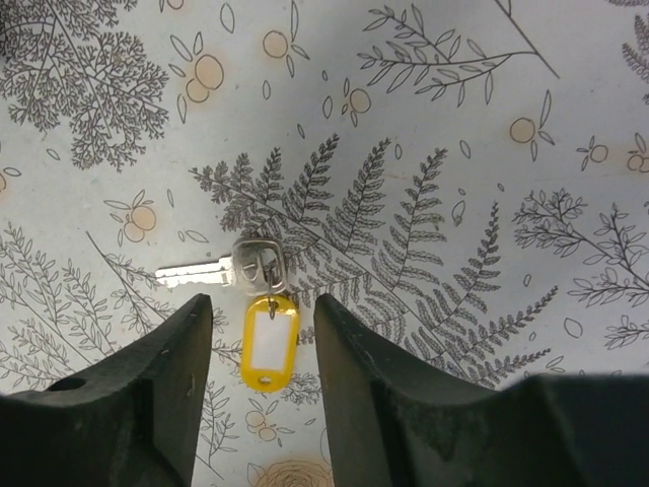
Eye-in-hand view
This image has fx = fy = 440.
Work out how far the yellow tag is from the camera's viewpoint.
7.2 in

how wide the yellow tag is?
0.9 in

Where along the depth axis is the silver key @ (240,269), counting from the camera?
6.9 in

